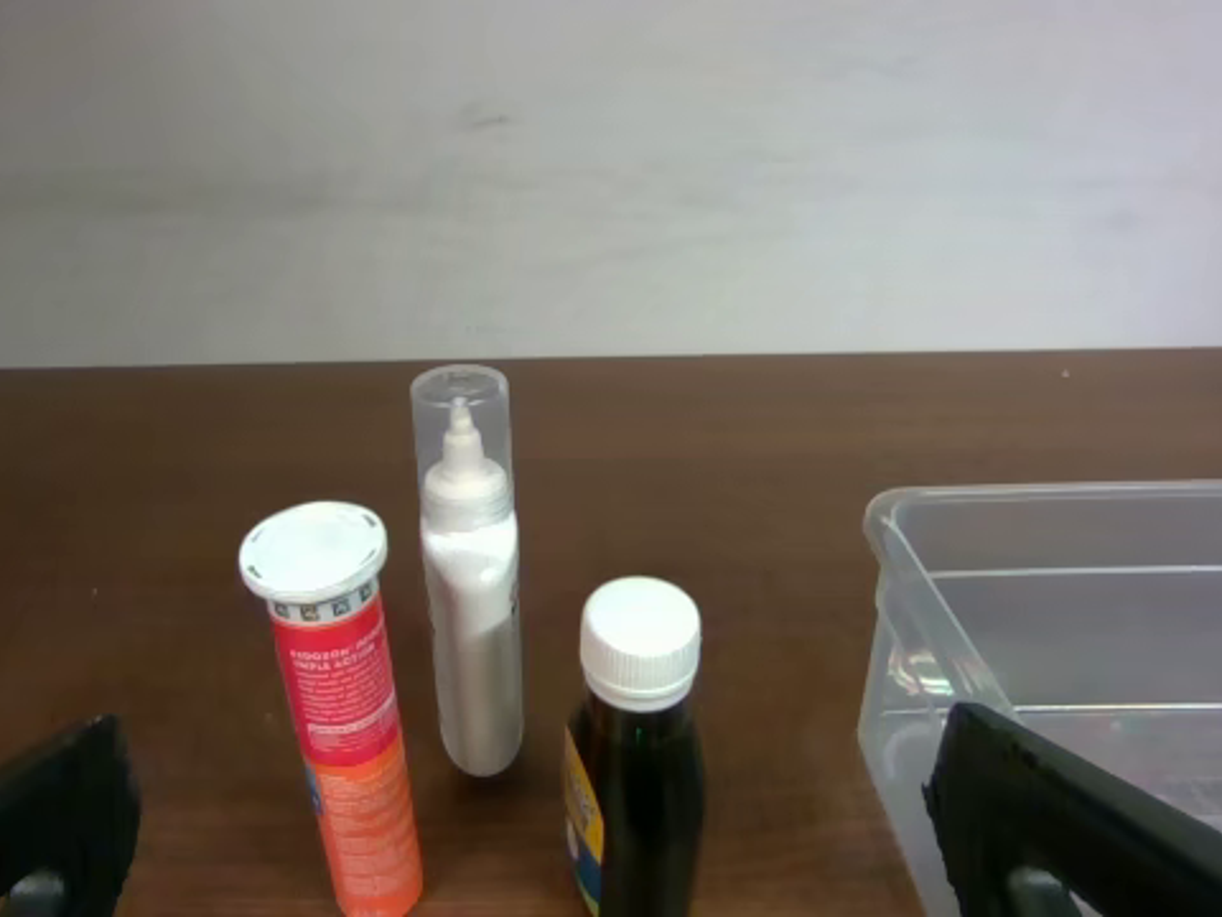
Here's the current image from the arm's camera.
Give your best guess for how wide the white bottle is. Give it in inches.

1.1 in

Give your best guess for how wide the white cap seen at (637, 627) is. Give it in inches.

1.1 in

Which one's nearer, the white cap seen at (637, 627) or the white bottle?

The white cap

